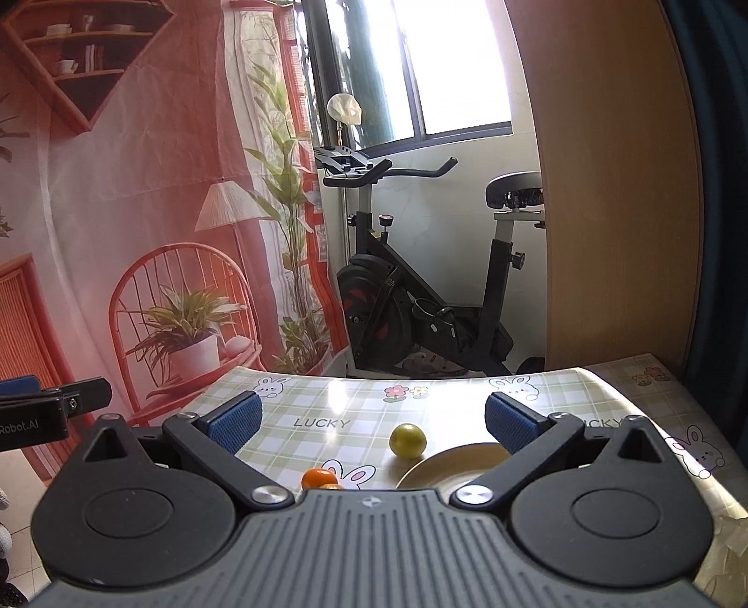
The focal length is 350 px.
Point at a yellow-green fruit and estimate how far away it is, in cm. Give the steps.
Position in the image: (408, 440)
Opposite edges: (391, 433), (424, 449)
Size in the image = sqrt((424 - 391)^2 + (449 - 433)^2) = 37 px
True size: about 4.6 cm
Distance = focal length * true size / size in the image = 350 * 4.6 / 37 = 43.5 cm
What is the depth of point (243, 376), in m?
0.722
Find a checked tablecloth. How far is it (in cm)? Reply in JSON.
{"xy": [327, 412], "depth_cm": 55.1}
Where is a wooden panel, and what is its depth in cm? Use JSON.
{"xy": [608, 187], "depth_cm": 46.8}
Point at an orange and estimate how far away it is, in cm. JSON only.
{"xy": [318, 478], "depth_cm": 36.8}
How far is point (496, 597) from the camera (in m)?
0.032
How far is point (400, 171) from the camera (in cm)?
135.9
